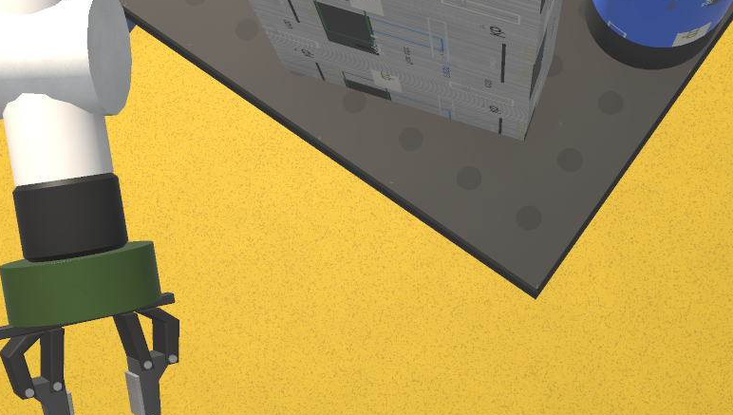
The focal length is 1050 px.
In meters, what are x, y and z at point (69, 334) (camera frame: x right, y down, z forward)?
(-0.421, 0.181, 1.478)

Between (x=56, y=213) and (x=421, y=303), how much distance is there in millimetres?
918

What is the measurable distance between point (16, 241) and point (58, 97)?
3.380 ft

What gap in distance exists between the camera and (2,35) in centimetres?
54.6

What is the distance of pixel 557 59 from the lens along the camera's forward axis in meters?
0.701

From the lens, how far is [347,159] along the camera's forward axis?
701mm

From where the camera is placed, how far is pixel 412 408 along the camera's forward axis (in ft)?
4.602

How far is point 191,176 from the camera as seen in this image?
1511 mm

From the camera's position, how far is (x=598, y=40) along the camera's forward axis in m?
0.693

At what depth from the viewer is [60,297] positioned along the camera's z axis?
21.49 inches

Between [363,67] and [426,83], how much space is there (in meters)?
0.043

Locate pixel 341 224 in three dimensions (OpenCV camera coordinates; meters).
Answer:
(-0.035, 0.024, 1.470)

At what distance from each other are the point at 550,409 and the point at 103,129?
3.101 feet

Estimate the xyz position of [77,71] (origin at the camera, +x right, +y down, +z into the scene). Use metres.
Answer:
(-0.151, -0.071, 0.544)

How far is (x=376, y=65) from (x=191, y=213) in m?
0.898

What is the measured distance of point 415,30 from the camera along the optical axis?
56.4 cm

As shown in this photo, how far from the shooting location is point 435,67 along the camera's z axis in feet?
2.004

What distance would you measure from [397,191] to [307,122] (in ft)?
0.258
